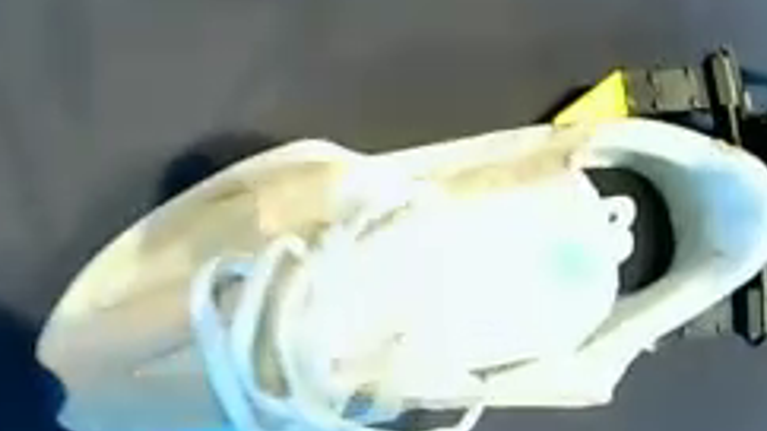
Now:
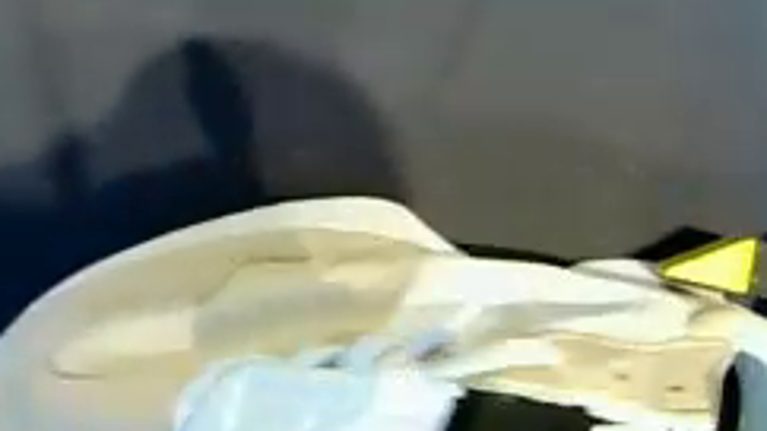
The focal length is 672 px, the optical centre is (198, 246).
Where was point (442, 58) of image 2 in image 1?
[323, 26]
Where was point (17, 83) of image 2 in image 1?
[20, 143]
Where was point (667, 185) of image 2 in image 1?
[554, 58]
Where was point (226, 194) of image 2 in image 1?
[185, 174]
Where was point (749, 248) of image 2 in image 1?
[617, 79]
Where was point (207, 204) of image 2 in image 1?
[173, 185]
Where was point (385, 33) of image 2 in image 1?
[274, 23]
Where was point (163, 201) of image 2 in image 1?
[150, 195]
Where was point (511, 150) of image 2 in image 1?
[402, 76]
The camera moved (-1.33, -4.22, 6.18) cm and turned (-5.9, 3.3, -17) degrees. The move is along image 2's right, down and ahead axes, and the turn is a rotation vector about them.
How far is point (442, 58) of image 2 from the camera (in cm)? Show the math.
In image 1: (323, 26)
Lens distortion: too large to triangulate
Depth ≈ 20.9 cm
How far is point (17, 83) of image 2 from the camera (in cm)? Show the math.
In image 1: (20, 143)
Lens distortion: too large to triangulate
Depth ≈ 20.4 cm
